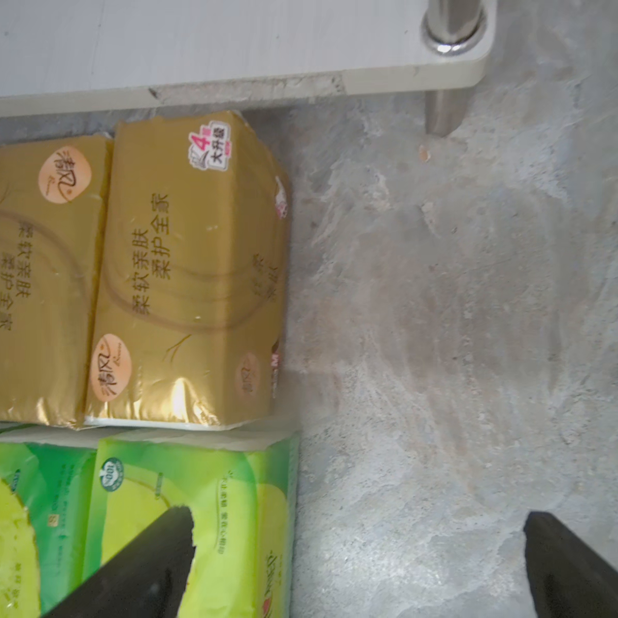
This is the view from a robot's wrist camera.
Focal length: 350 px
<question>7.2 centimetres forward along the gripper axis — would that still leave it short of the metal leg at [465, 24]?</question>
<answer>Yes</answer>
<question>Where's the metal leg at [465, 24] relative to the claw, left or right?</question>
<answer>Right</answer>
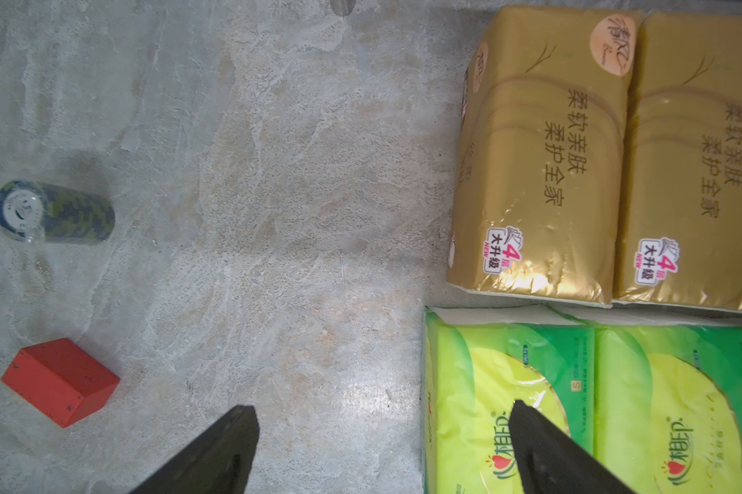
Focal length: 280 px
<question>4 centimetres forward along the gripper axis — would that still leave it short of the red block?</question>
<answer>Yes</answer>
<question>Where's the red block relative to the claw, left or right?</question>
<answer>Left</answer>
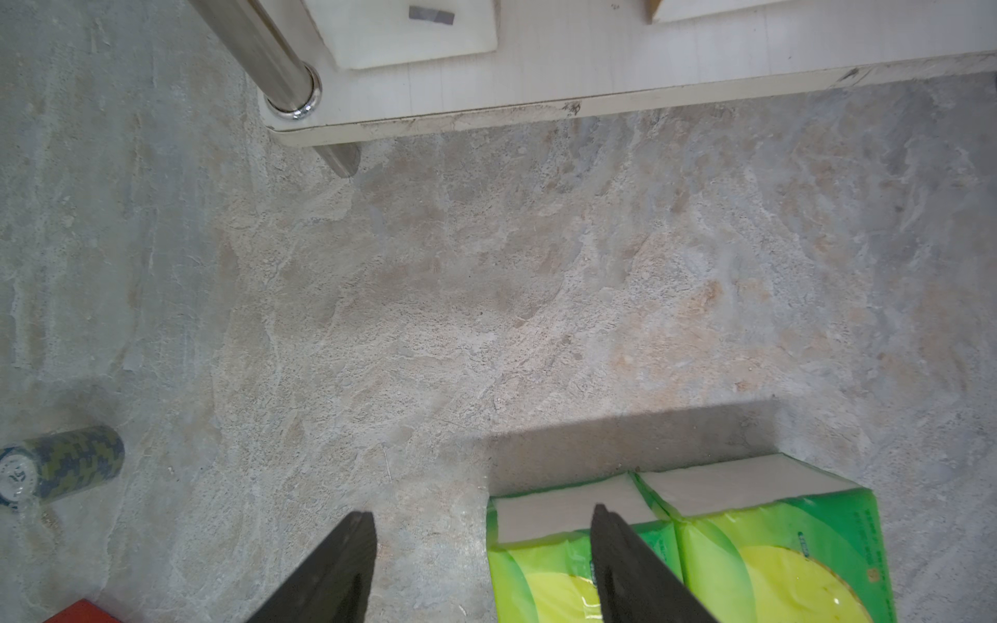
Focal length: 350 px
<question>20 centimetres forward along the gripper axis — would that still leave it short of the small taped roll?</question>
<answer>No</answer>
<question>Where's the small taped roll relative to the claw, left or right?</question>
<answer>Left</answer>
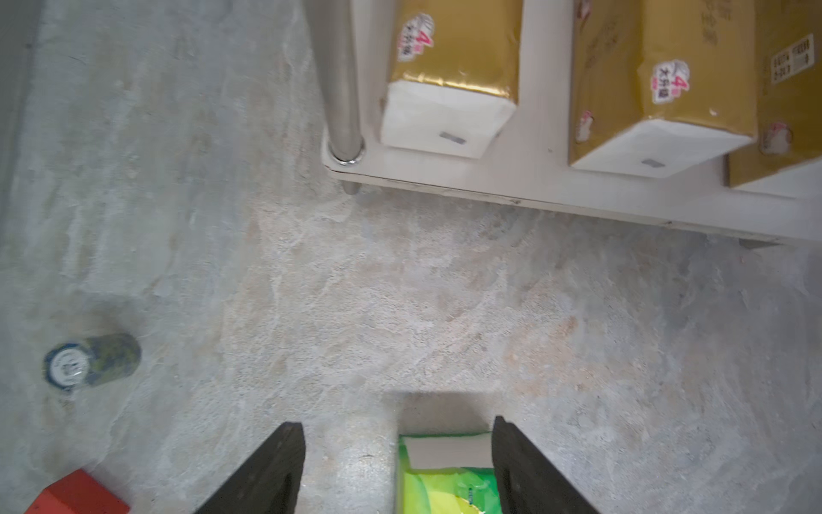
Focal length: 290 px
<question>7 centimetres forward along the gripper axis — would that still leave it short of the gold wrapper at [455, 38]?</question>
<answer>Yes</answer>
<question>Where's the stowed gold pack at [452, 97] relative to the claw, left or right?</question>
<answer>Right</answer>
